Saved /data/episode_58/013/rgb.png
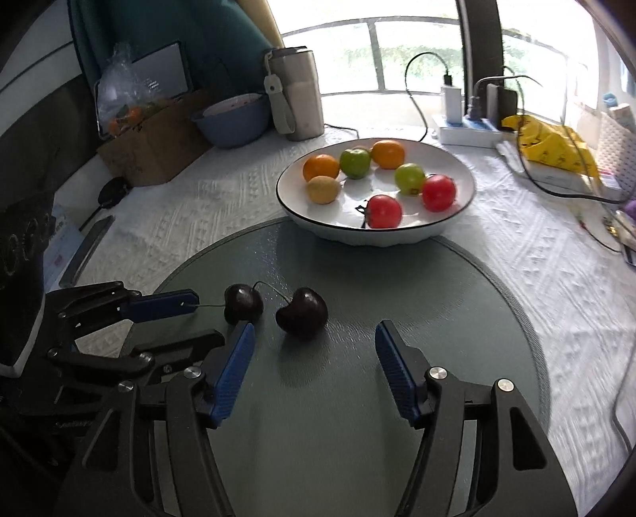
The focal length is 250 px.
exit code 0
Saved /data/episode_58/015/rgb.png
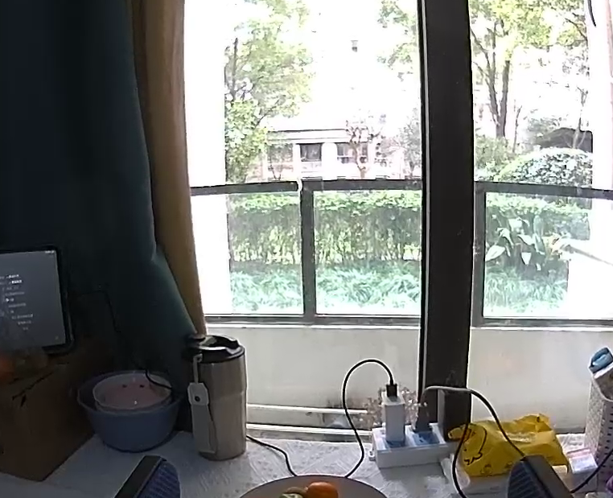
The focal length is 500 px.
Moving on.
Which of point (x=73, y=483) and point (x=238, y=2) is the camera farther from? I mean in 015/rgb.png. Point (x=238, y=2) is the more distant one.
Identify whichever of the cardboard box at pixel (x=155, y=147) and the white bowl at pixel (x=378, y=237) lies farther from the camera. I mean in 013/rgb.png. That's the cardboard box.
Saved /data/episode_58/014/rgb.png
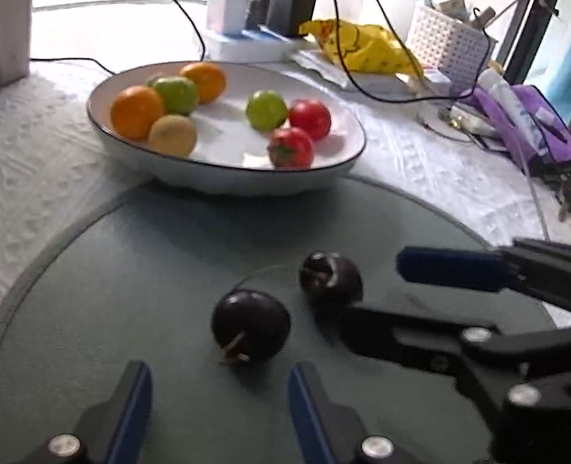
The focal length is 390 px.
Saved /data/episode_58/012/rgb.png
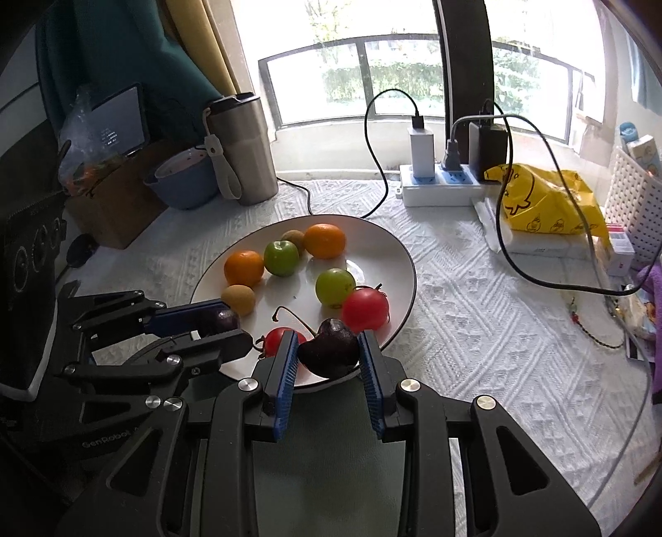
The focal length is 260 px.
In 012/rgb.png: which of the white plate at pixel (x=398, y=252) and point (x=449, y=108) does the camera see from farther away Point (x=449, y=108) is the farther one.
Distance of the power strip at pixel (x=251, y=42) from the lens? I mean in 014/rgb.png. It's about 15in away.
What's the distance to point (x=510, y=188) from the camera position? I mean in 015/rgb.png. Its depth is about 81in.
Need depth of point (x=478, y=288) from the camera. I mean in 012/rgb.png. The camera is 7in from point (x=478, y=288).
